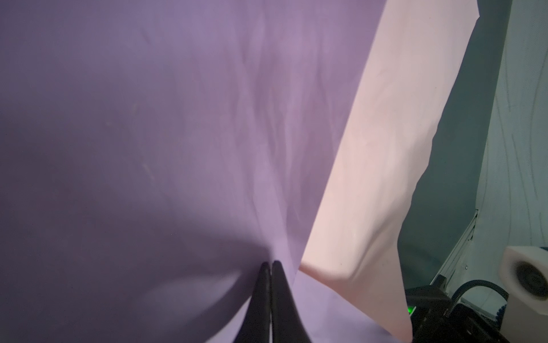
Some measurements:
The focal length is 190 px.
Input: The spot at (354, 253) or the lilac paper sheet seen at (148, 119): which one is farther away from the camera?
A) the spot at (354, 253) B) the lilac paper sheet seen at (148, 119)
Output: A
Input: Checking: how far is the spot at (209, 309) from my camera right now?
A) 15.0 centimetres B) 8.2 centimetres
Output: B
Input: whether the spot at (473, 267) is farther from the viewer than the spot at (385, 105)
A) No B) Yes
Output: B
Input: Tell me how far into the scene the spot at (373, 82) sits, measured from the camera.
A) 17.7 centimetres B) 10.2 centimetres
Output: B
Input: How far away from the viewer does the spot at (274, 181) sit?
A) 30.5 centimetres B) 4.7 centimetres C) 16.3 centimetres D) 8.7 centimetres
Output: D
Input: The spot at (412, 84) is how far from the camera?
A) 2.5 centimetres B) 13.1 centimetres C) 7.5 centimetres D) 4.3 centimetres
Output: B
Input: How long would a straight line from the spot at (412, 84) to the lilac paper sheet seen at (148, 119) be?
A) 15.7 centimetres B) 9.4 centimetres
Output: A
